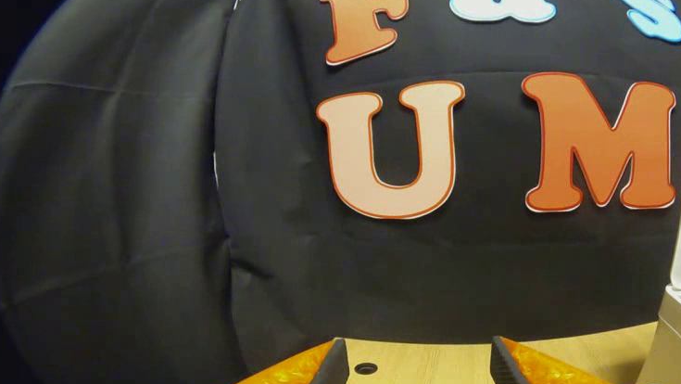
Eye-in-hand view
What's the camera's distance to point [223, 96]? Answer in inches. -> 27.5
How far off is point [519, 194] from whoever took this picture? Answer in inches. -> 19.0
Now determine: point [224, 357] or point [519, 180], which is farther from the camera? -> point [224, 357]
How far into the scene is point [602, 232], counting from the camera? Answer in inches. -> 16.4
